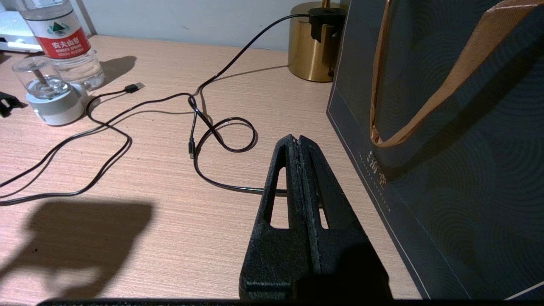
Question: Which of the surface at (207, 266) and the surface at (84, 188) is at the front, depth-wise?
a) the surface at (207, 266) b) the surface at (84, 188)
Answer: a) the surface at (207, 266)

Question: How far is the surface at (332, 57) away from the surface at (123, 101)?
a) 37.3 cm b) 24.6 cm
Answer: a) 37.3 cm

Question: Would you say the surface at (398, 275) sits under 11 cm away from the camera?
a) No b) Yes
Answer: a) No

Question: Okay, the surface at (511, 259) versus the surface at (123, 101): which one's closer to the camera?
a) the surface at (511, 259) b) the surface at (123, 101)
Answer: a) the surface at (511, 259)

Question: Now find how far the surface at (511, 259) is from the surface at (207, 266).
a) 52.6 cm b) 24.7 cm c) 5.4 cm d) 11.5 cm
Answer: b) 24.7 cm

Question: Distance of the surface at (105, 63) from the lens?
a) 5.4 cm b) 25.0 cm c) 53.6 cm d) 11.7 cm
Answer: c) 53.6 cm

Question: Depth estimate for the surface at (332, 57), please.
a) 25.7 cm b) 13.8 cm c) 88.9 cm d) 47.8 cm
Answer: d) 47.8 cm

